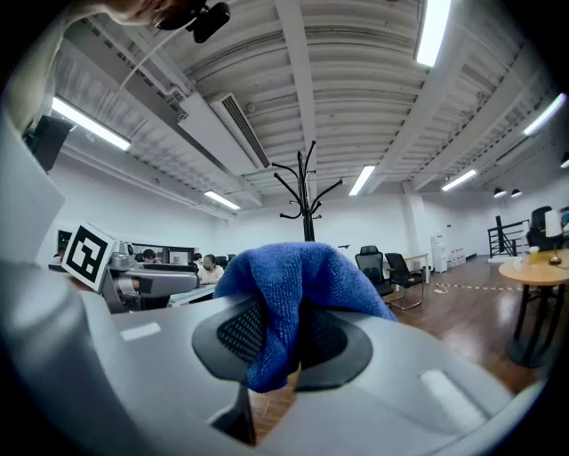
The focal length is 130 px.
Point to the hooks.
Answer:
[307, 189]

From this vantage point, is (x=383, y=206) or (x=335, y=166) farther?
(x=383, y=206)

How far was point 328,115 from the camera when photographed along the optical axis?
4.878 feet

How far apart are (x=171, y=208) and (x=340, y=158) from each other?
4.219 m

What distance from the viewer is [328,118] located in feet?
5.025

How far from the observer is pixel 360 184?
93.98 inches

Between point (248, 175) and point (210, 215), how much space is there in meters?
2.328

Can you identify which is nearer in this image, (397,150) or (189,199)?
(397,150)

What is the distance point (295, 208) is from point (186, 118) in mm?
3311

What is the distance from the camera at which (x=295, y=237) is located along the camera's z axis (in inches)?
152.20

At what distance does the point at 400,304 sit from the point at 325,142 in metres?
3.099

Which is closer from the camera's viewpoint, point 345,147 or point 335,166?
point 345,147

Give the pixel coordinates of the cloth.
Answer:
(298, 288)

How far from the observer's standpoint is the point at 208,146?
1.575m

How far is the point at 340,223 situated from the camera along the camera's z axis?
3.633 metres

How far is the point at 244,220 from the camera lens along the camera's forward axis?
4286 millimetres

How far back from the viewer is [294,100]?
1.283 meters

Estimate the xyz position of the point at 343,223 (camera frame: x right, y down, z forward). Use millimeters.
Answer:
(1642, -63, 3615)

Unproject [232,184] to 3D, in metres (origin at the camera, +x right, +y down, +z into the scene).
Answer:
(-1.171, -0.896, 2.787)
